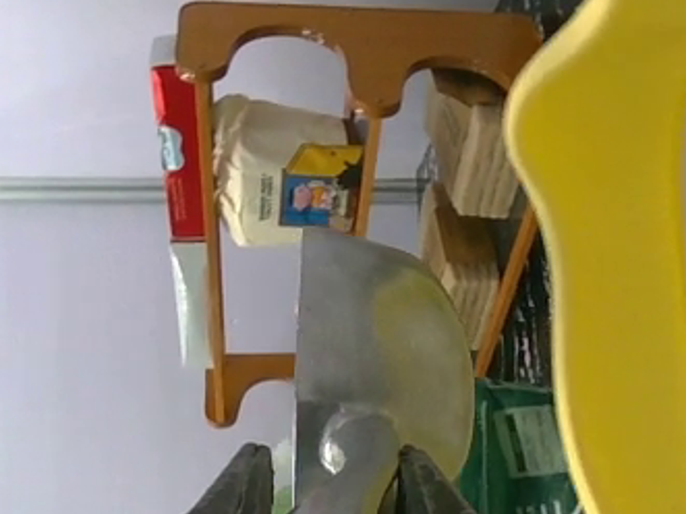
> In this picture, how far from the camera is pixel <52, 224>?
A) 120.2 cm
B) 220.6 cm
A) 120.2 cm
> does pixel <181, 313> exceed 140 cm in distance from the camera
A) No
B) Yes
A) No
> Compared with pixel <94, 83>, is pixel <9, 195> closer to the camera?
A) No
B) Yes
A) No
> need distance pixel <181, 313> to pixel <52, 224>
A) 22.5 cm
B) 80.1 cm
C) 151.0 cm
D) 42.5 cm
D) 42.5 cm
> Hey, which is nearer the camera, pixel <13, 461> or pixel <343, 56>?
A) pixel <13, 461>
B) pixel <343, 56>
B) pixel <343, 56>
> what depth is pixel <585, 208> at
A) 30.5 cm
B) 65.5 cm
A) 30.5 cm
